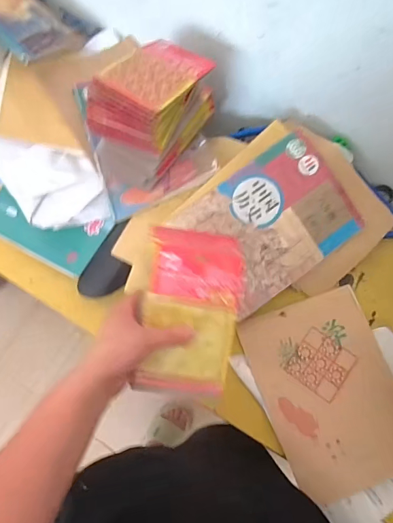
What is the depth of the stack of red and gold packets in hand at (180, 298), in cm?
43.1
